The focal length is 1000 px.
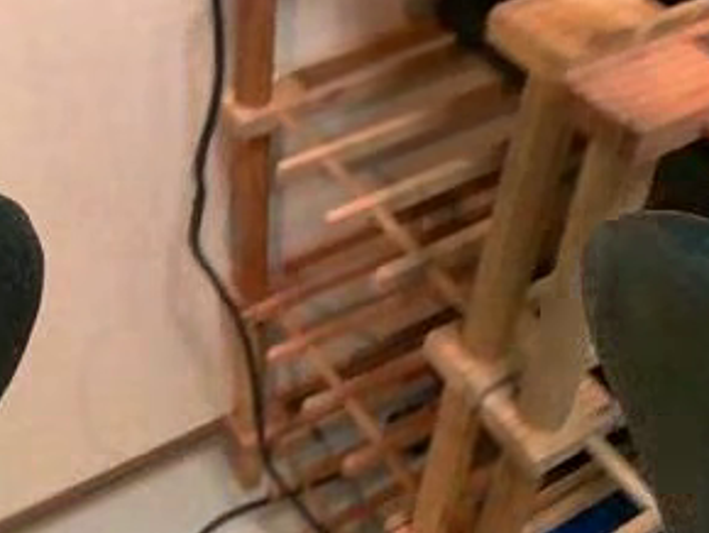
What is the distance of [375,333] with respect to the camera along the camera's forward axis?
2.434 feet

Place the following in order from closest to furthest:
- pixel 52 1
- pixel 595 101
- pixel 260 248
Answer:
pixel 595 101 → pixel 52 1 → pixel 260 248

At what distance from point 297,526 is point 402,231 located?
38.0 cm

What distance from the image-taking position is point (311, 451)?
2.944 ft

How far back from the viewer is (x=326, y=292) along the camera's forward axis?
0.735 meters

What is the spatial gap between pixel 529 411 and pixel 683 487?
0.388 m

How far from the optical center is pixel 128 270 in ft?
2.190

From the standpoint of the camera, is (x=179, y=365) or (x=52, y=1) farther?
(x=179, y=365)

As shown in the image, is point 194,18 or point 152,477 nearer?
point 194,18

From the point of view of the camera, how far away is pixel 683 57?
33.2cm

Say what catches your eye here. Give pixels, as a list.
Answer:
- black cable [223, 292]

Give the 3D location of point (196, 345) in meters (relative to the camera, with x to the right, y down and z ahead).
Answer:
(-0.124, 0.062, 0.781)

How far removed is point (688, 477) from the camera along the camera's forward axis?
0.085 meters

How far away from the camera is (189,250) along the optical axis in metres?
0.691

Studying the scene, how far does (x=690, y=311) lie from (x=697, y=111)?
251 millimetres

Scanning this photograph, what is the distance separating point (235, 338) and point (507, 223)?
0.415 metres

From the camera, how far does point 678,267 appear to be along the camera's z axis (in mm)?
89

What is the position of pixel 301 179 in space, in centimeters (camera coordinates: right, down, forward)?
(-3.5, -5.6, 64.6)
